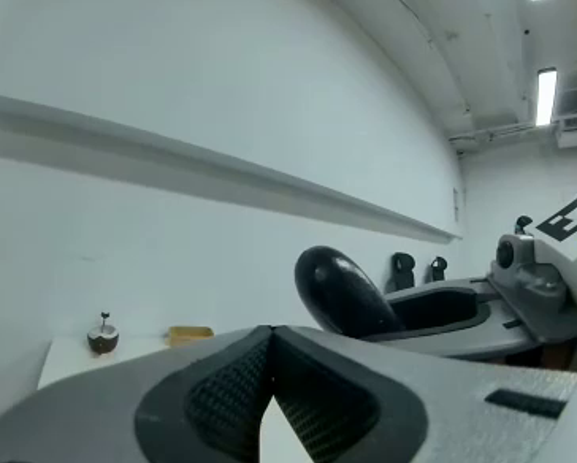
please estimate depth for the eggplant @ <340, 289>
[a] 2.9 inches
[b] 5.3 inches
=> b
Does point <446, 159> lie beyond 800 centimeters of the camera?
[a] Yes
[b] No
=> b
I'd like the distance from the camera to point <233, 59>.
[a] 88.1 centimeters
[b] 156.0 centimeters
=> a
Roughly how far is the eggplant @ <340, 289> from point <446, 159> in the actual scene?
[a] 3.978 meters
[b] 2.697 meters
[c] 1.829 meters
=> a
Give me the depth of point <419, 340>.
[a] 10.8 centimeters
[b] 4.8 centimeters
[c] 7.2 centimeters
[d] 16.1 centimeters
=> a
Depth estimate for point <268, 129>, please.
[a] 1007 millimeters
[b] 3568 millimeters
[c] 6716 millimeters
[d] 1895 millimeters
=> a
